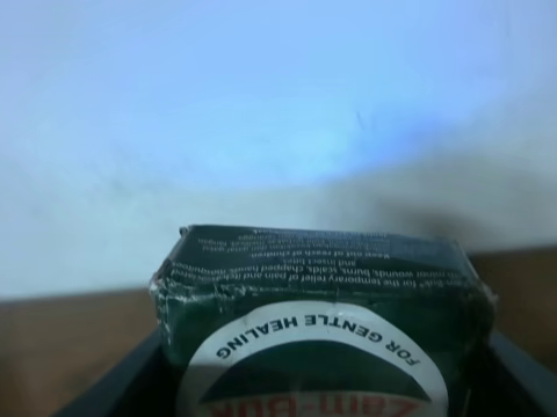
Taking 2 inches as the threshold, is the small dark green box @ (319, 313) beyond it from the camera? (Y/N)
Y
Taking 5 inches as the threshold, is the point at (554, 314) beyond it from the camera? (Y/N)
Y
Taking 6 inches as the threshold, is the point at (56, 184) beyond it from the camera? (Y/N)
Y
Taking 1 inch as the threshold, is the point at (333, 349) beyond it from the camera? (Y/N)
Y
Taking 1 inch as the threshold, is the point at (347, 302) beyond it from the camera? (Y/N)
Y
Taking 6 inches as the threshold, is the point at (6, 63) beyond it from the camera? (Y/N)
Y
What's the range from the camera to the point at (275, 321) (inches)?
2.6 inches
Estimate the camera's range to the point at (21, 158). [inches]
11.8 inches
